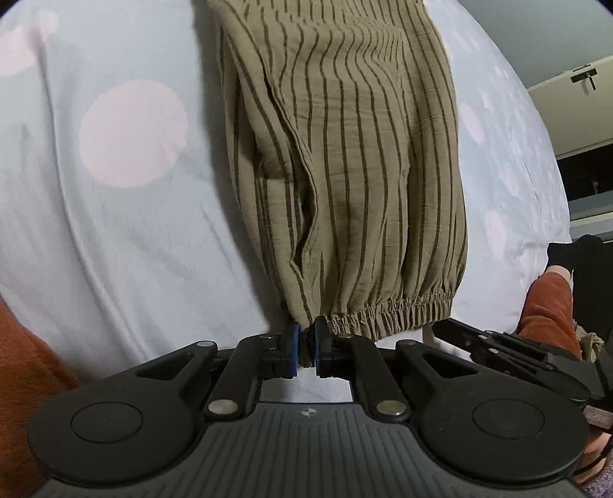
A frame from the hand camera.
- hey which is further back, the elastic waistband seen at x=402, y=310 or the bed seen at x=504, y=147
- the bed
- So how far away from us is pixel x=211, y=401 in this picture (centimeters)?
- roughly 6.1 centimeters
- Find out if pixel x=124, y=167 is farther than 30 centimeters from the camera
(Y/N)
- N
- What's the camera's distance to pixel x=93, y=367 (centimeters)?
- roughly 10.9 centimeters
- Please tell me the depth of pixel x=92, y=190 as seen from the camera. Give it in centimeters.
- roughly 11.7 centimeters
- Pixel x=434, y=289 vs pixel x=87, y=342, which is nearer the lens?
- pixel x=87, y=342
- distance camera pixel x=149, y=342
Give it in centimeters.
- roughly 12.7 centimeters
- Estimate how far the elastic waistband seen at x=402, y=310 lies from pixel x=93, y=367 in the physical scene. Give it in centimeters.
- roughly 20.2 centimeters
